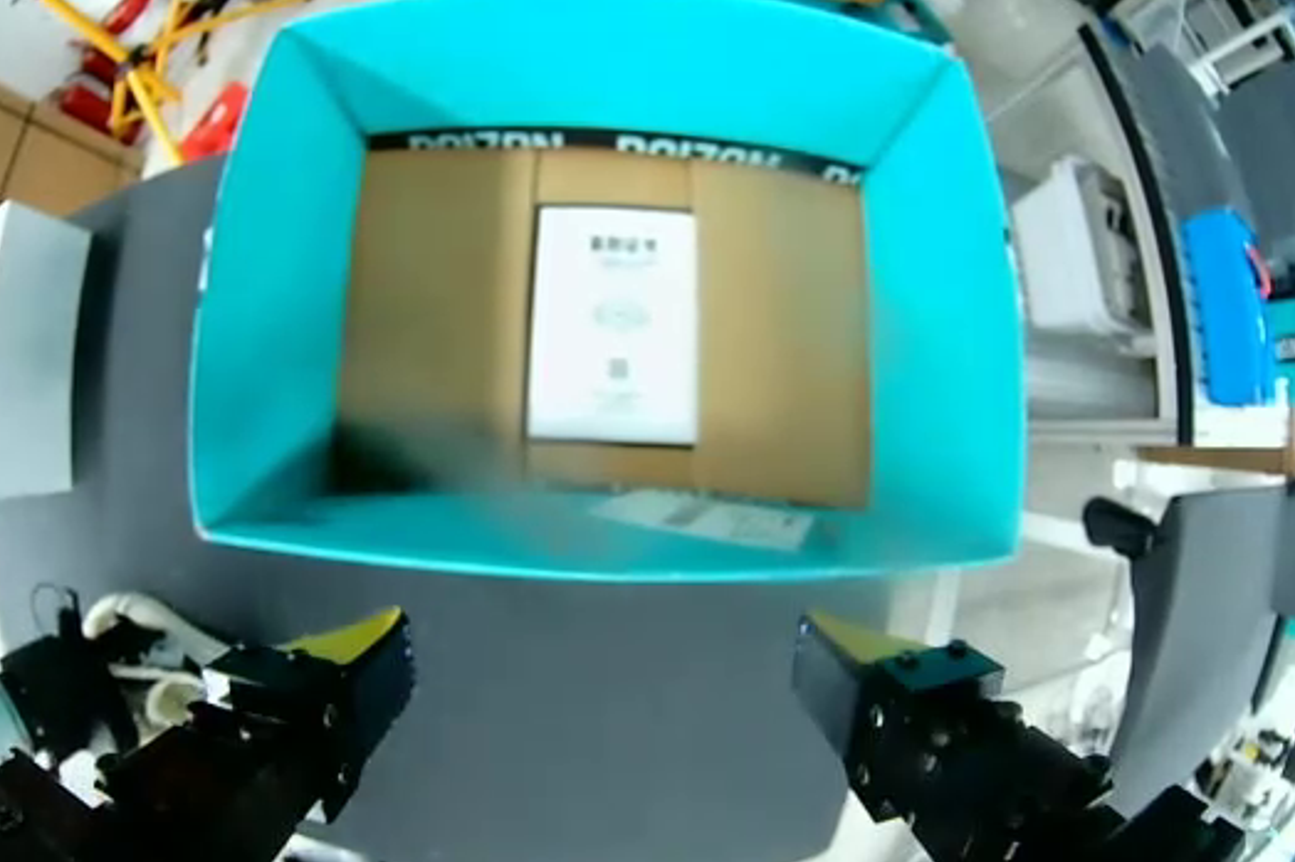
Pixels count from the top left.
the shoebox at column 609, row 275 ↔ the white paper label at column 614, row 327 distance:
1.5in.
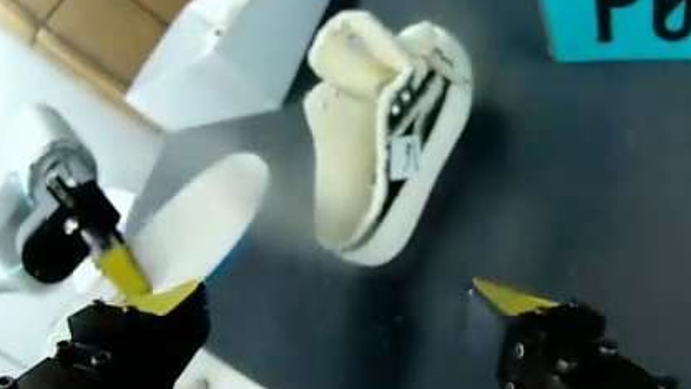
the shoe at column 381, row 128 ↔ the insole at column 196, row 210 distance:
6.2in.
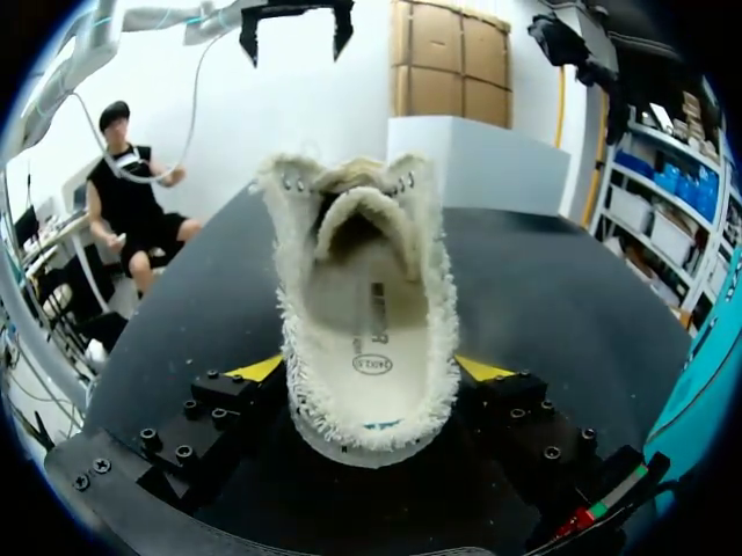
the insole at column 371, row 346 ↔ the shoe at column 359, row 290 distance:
1.4in.
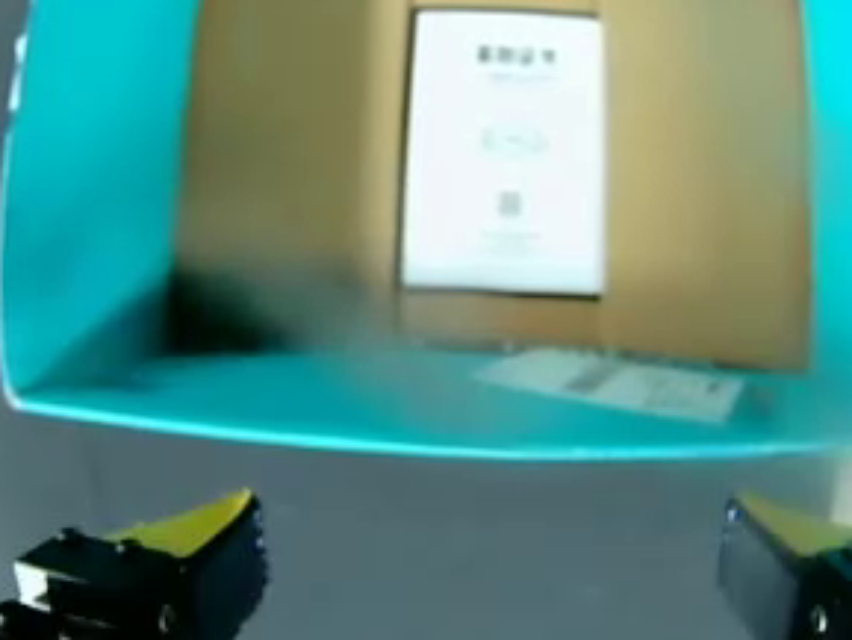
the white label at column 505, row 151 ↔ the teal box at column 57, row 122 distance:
9.3in.
